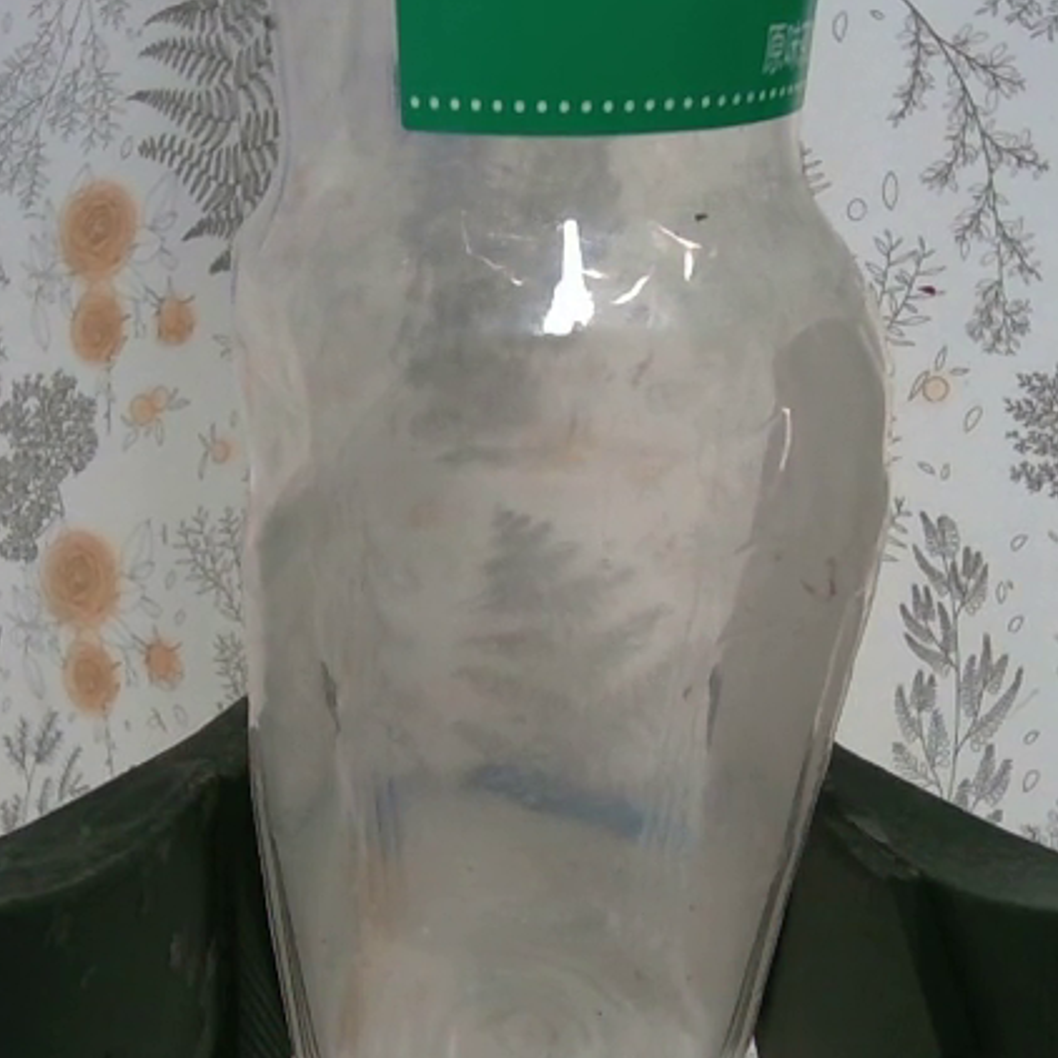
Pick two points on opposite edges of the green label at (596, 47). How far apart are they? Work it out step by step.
Actual span ≈ 2.8 cm
Endpoints: (399, 47), (808, 47)
Apparent span = 808 - 399 = 409 px
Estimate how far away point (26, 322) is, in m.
0.42
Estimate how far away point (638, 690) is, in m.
0.08
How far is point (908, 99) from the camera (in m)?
0.31
